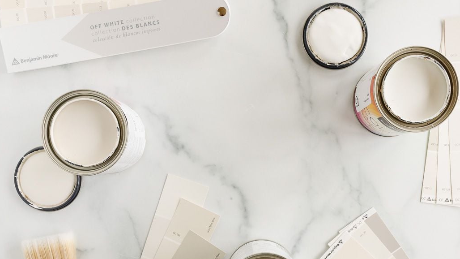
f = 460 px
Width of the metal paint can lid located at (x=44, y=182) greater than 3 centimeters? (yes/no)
yes

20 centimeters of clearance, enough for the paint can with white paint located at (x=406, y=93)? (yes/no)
yes

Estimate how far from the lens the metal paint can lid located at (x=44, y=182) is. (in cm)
50.1 centimeters

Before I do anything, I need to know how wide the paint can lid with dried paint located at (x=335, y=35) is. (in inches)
2.8 inches

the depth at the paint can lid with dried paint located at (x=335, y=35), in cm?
48.6 centimeters

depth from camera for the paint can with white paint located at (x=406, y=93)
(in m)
0.437 meters

